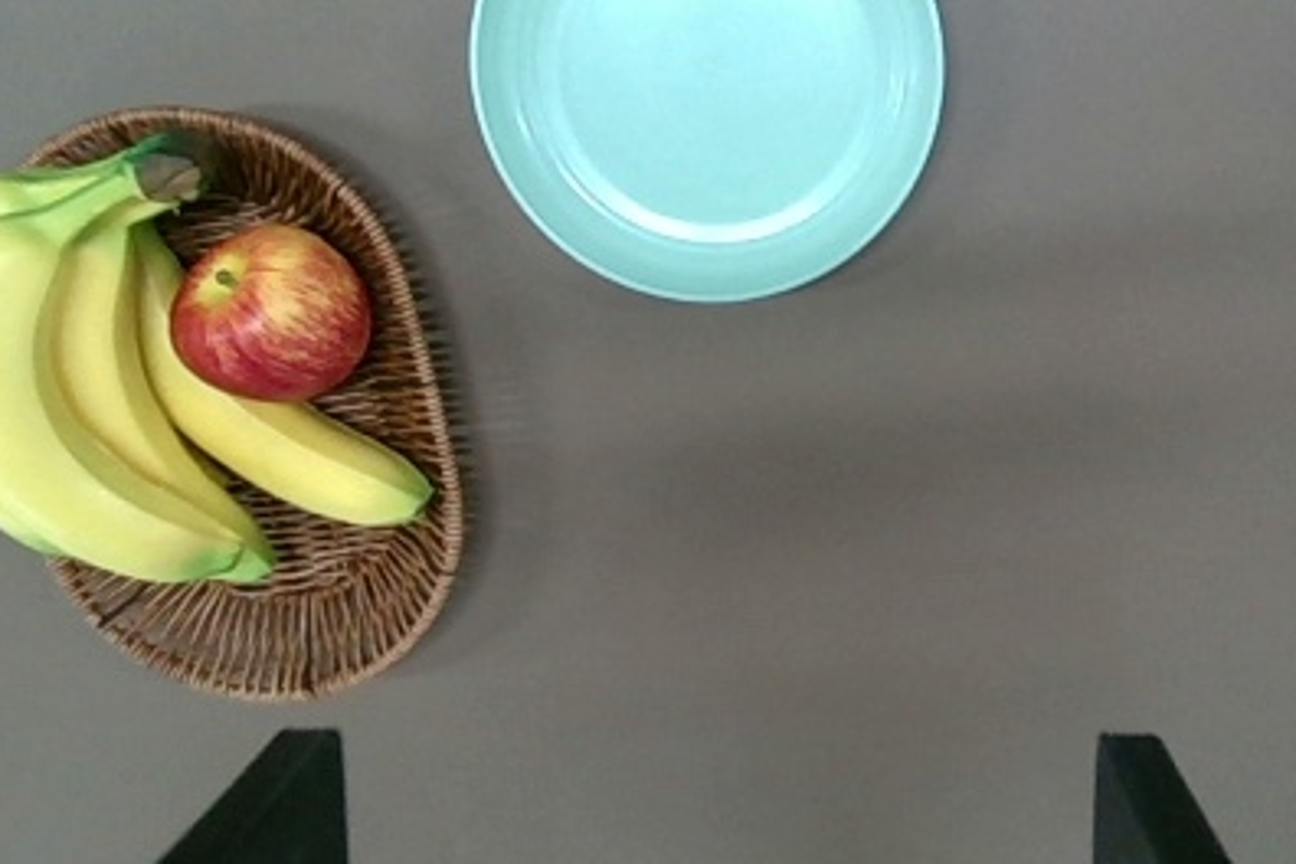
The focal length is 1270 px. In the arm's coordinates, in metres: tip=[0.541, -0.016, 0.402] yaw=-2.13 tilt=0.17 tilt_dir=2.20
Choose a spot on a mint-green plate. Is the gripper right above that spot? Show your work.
Mint-green plate: at (705, 37)
Going straight down, the gripper lands at: (839, 197)
Offset right in the image ≈ -0.057 m
Offset up in the image ≈ 0.068 m
Image right, in the arm's axes = (cos(yaw), sin(yaw)) = (cos(-2.13), sin(-2.13)) = (-0.531, -0.848)
Image up, in the arm's axes = (-sin(yaw), cos(yaw)) = (0.848, -0.531)
Move = offset right × image right + offset up × image up = -0.057 × (-0.531, -0.848) + 0.068 × (0.848, -0.531) = (0.088, 0.012) m
Target = tip + move = (0.541, -0.016) + (0.088, 0.012) = (0.629, -0.004) m
Length of the move = √(0.088² + 0.012²) = 0.089 m
Lined up (within 0.02 m)? 0.089 ≥ 0.02, so no
